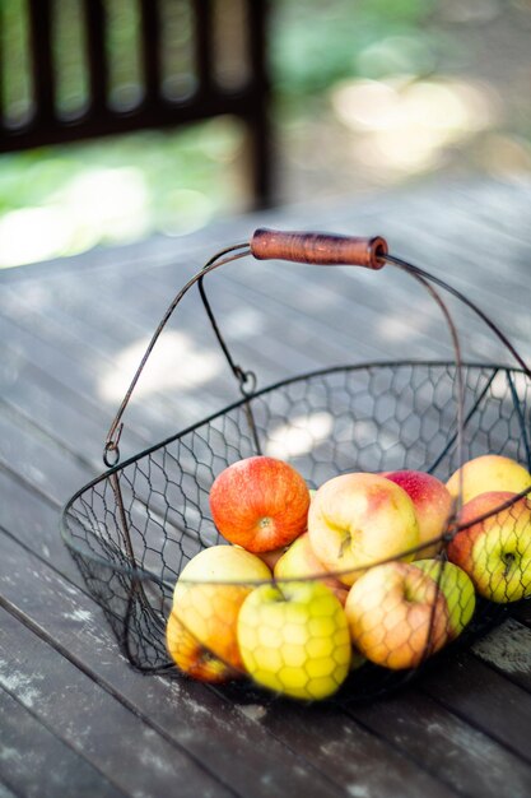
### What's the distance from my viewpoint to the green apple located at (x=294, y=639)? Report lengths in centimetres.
100.1 cm.

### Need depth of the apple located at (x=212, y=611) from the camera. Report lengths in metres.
1.031 m.

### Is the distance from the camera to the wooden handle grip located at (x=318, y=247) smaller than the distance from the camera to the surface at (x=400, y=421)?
Yes.

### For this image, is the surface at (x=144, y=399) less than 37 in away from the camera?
No.

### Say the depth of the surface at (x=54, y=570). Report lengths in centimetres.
124.5 cm.

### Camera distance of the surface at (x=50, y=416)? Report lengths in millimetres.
1497 mm.

